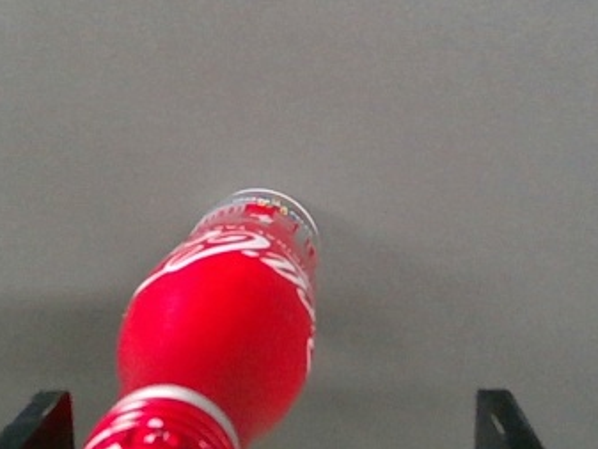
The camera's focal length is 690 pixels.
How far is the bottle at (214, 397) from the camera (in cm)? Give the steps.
Real size ≈ 3.7 cm
Edges: (119, 363), (278, 420)
Apparent size = √((278 − 119)² + (420 − 363)²) = 169 px
Distance from the camera = focal length × real size ÷ apparent size = 690 × 3.7 ÷ 169 = 15.1 cm
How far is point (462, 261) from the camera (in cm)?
29.2
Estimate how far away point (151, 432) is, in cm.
11.1
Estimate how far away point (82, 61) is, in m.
0.28
